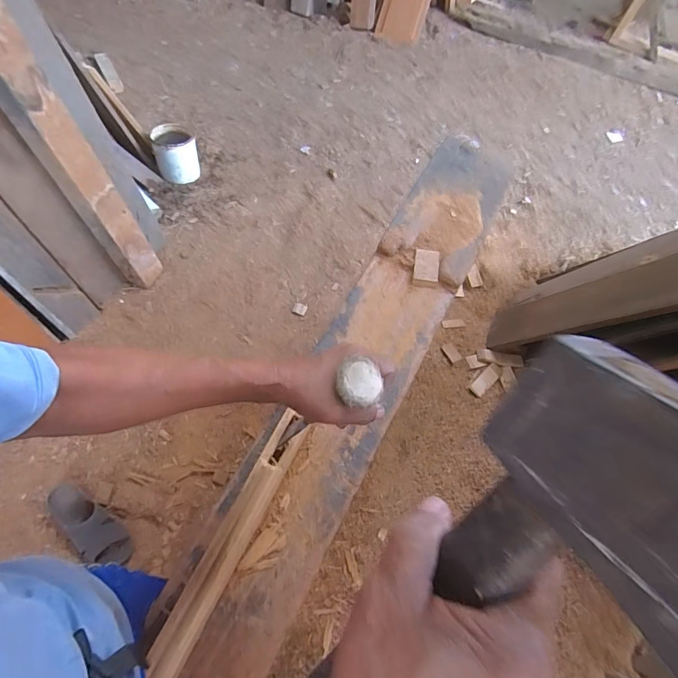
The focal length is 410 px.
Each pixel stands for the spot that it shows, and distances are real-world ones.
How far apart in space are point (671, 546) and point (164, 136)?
2.044 meters

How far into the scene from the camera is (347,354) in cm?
39.8

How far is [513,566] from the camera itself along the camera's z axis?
17.4cm

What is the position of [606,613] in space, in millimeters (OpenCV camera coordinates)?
(533, 548, 824)

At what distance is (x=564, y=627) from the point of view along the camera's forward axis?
86.0cm

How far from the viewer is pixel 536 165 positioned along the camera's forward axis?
2.062 metres

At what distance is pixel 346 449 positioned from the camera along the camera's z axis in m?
0.670

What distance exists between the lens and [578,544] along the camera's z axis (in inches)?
5.90

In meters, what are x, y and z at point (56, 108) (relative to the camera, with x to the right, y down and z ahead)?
(-0.728, -0.593, 1.063)

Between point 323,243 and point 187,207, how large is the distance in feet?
2.010

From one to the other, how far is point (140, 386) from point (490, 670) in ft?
1.077

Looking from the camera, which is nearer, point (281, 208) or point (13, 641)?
point (13, 641)

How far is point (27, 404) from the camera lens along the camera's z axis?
31.8 centimetres

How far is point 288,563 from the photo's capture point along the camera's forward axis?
1.948 ft

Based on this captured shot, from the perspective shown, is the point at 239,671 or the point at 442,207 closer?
the point at 239,671

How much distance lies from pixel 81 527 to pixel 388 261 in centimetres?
105.0

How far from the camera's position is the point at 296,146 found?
2.052 metres

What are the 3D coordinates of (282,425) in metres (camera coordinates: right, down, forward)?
(-0.079, 0.121, 0.581)

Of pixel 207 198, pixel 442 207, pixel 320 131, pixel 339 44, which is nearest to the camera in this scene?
pixel 442 207

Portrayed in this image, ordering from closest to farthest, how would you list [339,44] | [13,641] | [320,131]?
[13,641]
[320,131]
[339,44]

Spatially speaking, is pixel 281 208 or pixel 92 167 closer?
pixel 92 167

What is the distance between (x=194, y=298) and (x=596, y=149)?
214.4 cm

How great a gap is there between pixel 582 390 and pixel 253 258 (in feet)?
5.429
